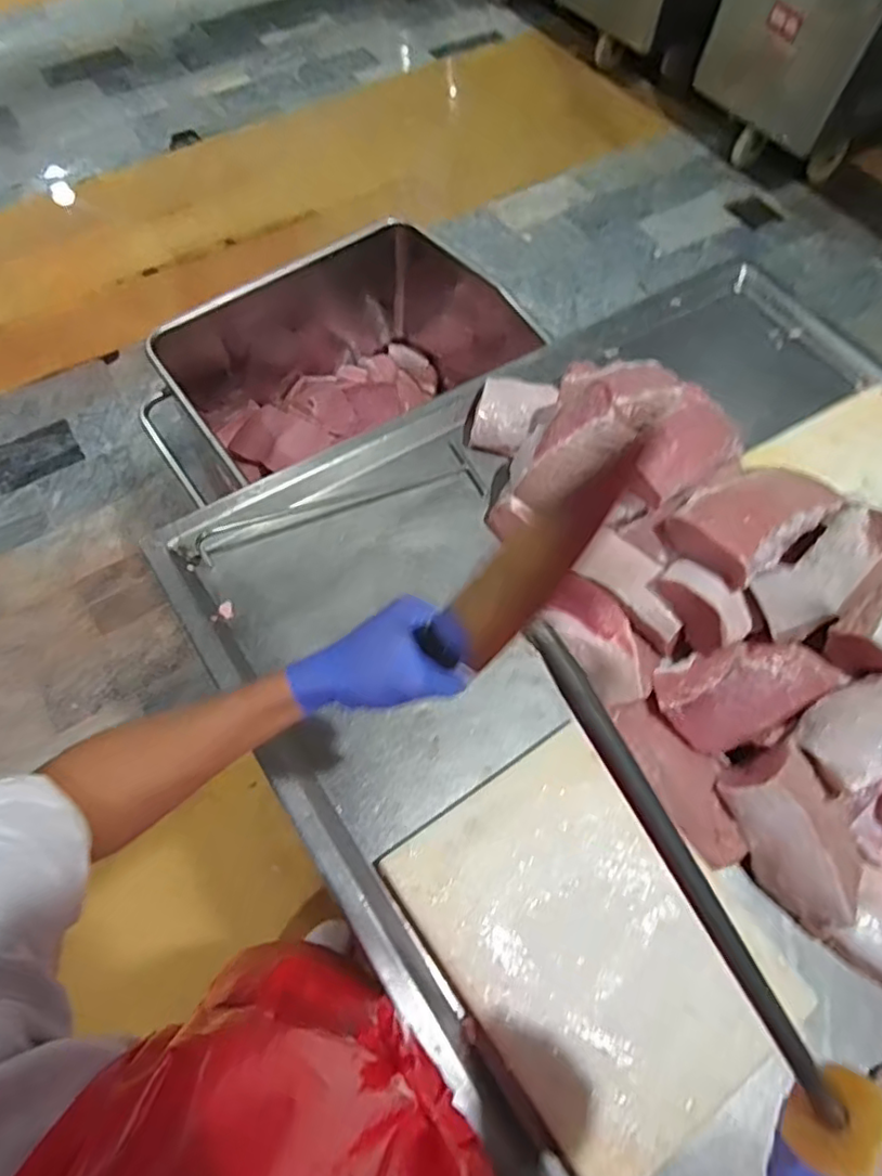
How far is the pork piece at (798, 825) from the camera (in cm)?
69.7
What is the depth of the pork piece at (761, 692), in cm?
75.7
